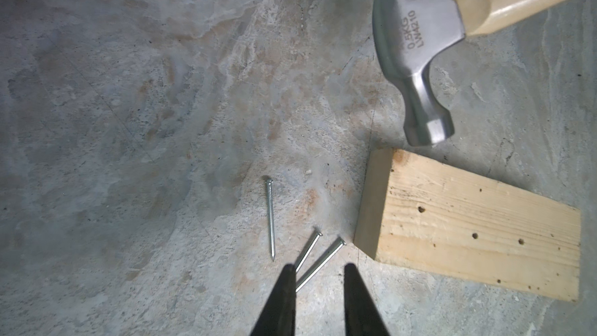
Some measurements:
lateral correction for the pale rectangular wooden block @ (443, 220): Right.
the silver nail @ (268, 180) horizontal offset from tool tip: 1.6 inches to the left.
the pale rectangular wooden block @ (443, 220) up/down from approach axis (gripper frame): 1.6 inches down.
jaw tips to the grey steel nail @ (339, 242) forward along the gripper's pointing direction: 2.8 inches.
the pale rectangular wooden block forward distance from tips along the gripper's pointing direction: 2.7 inches.
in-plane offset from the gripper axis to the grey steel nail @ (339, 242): 0.7 inches to the right and 2.6 inches down.
